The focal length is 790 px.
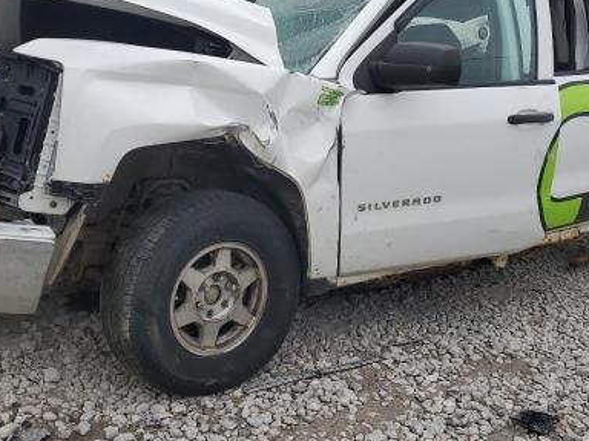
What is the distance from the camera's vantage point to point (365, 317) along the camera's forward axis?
4377mm

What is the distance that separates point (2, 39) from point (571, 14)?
305 cm

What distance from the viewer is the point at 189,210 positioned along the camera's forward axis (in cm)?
320

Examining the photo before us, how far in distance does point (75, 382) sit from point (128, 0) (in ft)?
5.40

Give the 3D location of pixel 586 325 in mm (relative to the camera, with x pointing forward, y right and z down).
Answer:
(4566, 1715, 617)

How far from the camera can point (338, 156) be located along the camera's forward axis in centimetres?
343

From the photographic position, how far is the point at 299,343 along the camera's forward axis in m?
4.00

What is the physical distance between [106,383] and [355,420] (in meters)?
1.10

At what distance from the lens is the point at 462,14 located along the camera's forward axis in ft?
12.9

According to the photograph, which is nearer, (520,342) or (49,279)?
(49,279)

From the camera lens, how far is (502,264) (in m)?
4.37

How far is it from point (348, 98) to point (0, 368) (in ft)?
6.34

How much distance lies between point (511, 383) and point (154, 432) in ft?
5.70

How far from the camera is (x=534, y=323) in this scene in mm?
4522

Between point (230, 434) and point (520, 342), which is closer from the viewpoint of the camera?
point (230, 434)

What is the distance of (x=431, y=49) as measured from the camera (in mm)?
3324

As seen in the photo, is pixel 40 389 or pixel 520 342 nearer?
pixel 40 389

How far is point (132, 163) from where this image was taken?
10.6ft

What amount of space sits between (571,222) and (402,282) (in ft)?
3.49

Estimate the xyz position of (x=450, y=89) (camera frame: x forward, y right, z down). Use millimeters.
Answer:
(3751, 749, -630)

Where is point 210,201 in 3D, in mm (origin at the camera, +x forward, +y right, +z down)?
(3256, -343, -79)
